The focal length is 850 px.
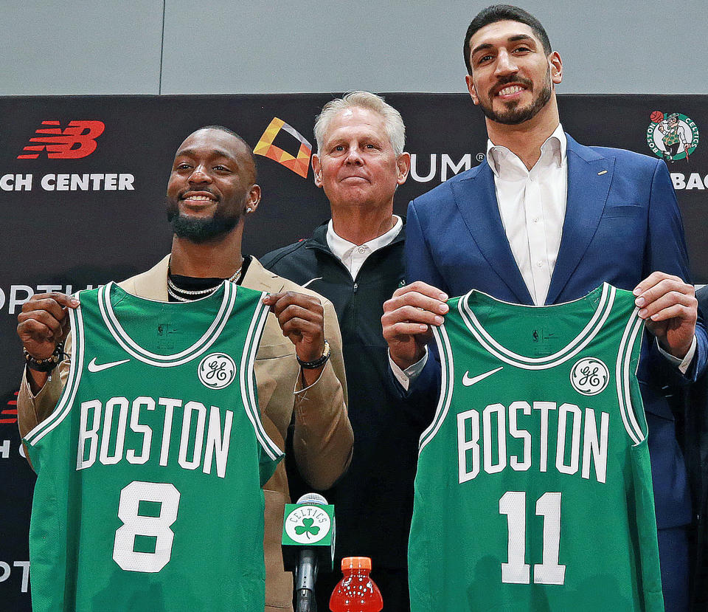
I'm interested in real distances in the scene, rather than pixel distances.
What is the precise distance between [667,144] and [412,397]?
1.44m

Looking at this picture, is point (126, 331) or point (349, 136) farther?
point (349, 136)

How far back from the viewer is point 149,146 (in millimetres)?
3053

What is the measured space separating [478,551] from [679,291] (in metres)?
0.75

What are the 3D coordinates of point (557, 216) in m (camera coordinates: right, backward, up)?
(0.54, -2.27, 0.24)

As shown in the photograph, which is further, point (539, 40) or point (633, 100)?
point (633, 100)

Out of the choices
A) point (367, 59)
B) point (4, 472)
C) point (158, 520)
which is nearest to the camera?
point (158, 520)

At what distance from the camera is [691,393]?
2.44 meters

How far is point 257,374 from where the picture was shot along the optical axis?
7.63ft

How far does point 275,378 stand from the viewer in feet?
7.65

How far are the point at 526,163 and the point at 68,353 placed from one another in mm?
1365

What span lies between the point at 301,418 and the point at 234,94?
1.40 metres

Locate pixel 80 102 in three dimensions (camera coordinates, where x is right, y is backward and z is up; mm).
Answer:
(-1002, -3105, 745)

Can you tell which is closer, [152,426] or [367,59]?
[152,426]

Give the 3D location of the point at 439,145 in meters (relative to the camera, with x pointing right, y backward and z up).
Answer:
(0.30, -2.99, 0.57)

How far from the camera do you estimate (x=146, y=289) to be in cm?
244

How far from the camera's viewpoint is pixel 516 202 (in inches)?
91.3

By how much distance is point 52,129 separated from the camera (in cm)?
308

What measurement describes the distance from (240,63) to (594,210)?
71.0 inches

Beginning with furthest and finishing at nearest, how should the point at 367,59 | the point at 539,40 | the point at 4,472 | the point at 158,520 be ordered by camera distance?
the point at 367,59, the point at 4,472, the point at 539,40, the point at 158,520

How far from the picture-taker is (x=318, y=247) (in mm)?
2691

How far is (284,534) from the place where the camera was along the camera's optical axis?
1.94 metres

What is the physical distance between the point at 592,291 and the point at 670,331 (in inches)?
7.8
